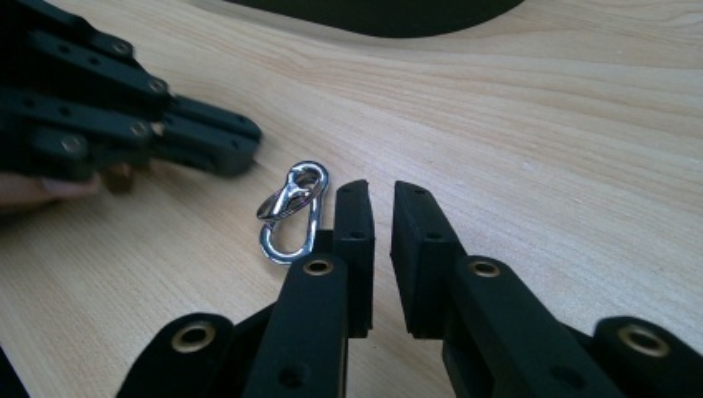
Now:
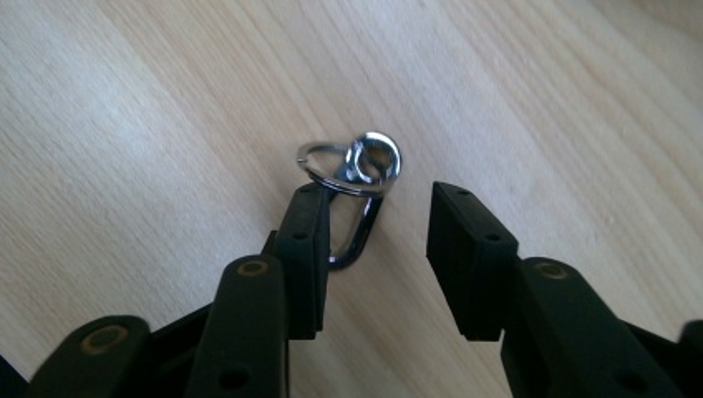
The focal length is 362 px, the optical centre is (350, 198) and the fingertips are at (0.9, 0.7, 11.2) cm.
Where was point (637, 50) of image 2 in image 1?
[478, 54]
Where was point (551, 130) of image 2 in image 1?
[440, 116]
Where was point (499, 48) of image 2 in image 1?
[379, 94]
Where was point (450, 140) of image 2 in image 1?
[364, 152]
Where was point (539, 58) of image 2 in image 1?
[409, 87]
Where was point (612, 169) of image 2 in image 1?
[509, 116]
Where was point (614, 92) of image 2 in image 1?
[476, 78]
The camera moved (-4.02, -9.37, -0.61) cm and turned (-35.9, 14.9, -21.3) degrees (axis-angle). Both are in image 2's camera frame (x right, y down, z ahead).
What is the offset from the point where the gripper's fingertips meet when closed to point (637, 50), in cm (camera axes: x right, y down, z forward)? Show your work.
Same point in image 1: (478, 54)
Lens distortion: small
Corrected for the turn = (478, 54) rotated by (35.9, -14.9, 21.3) degrees = (537, -227)
Disparity in y = -227 - 50 = -277 px
Pixels from centre = -227 - 198 = -425 px
Depth = (focal length × move down - pixels from centre × move ahead) / disparity = (362 × (-9.37) - (-425) × (-0.61)) / (-277) = (-3391.94 - 259.25) / (-277) = -3651.19 / (-277) = 13.2 cm
Right of the camera ≈ 10.6 cm
Down from the camera ≈ -5.5 cm
From the fingertips = (right, down, depth) - fingertips = (10.6, -5.5, 13.2) - (0.9, 0.7, 11.2) = (9.7, -6.2, 2.0) cm
Is that point where the fingertips would close? no
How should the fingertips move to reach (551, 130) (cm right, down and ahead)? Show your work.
Same point in image 1: (440, 116)
Lens distortion: small
Corrected for the turn = (440, 116) rotated by (35.9, -14.9, 21.3) degrees = (444, -148)
Disparity in y = -148 - 130 = -278 px
Pixels from centre = -148 - 198 = -346 px
Depth = (focal length × move down - pixels from centre × move ahead) / disparity = (362 × (-9.37) - (-346) × (-0.61)) / (-278) = (-3391.94 - 211.06) / (-278) = -3603 / (-278) = 13.0 cm
Right of the camera = (x - centre x) × depth / focal length = (551 - 350) × 13.0 / 362 = 7.2 cm
Down from the camera = (y - centre y) × depth / focal length = (130 - 198) × 13.0 / 362 = -2.4 cm
From the fingertips = (right, down, depth) - fingertips = (7.2, -2.4, 13.0) - (0.9, 0.7, 11.2) = (6.3, -3.1, 1.8) cm
Is that point where the fingertips would close? no
